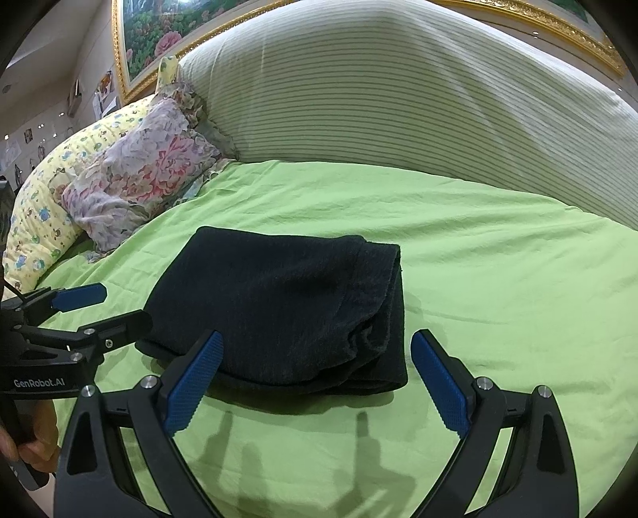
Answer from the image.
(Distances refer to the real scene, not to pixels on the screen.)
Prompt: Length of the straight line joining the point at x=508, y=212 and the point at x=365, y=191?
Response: About 22.0 cm, straight-line.

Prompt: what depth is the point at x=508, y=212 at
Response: Maybe 26.7 cm.

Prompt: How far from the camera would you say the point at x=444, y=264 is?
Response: Roughly 24.9 cm.

